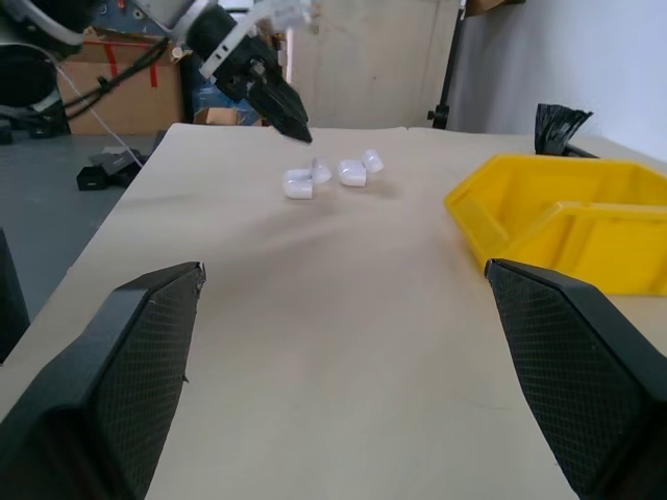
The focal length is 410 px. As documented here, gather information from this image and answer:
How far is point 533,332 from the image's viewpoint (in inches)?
3.24

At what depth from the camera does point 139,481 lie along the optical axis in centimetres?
6.6

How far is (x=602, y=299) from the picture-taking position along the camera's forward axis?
7.3 centimetres

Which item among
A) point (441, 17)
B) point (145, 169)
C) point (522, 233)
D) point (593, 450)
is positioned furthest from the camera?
point (441, 17)

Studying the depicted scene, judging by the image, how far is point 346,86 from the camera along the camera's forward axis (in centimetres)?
98.8

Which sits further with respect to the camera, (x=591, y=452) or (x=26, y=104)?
(x=26, y=104)

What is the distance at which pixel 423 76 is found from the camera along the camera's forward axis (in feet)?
3.22

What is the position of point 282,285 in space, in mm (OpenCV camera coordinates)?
(-32, 25, 300)

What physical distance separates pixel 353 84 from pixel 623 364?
3.335ft

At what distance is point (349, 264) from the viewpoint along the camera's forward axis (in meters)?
0.33

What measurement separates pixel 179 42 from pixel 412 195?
0.28m

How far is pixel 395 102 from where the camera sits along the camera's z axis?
100.8 centimetres

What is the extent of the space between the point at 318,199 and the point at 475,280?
0.19 metres

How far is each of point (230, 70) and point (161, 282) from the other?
1.047 ft

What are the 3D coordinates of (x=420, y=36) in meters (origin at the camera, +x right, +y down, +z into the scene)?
(0.215, -0.495, 0.938)

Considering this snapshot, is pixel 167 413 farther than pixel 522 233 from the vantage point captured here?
No

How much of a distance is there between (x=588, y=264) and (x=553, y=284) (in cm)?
26.4

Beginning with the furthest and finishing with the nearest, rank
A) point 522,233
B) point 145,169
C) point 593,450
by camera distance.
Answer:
1. point 145,169
2. point 522,233
3. point 593,450

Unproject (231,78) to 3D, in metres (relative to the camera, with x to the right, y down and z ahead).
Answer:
(-0.083, -0.151, 0.357)

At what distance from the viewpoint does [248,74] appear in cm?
35.6

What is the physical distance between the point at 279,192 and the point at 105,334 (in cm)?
39.5

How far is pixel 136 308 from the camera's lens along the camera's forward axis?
0.07 metres
